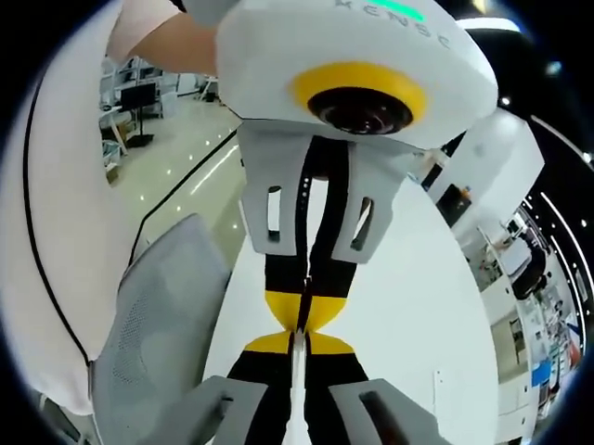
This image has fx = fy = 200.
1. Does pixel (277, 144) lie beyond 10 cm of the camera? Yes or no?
No.
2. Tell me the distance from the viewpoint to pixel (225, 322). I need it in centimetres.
Approx. 33.1 cm.
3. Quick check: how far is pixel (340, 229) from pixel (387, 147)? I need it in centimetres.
Approx. 4.2 cm.
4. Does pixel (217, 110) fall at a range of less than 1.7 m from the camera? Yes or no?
No.
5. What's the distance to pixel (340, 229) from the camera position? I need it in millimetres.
Approx. 87 mm.
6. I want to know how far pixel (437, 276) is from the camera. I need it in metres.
Approx. 0.641 m.
